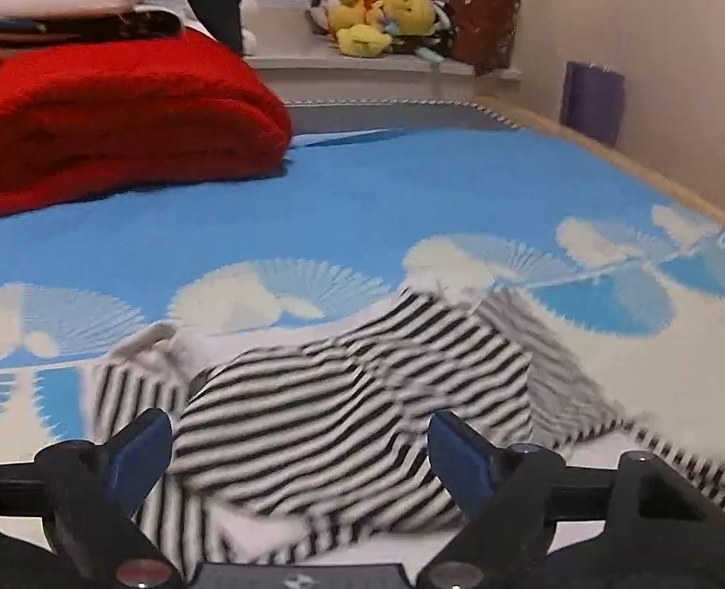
How far off is point (648, 354) from whoever took this picture? Reply in plain English. -> I'd say 59.3 centimeters.
How far off is point (386, 156) from whoever took this picture? Reply in plain English. -> I'd say 109.8 centimeters.
How far off is point (177, 64) from whoever took this picture? Reply in plain English. -> I'd say 76.2 centimeters.
How far off is point (605, 49) from whoever took this picture? Reply in plain English. -> I'd say 150.8 centimeters.
How far off is point (126, 327) from whoever took this picture? Reply in plain English. -> I'd say 53.4 centimeters.
How far off is point (579, 16) from whoever took this picture? Reply in plain English. -> I'd say 155.1 centimeters.
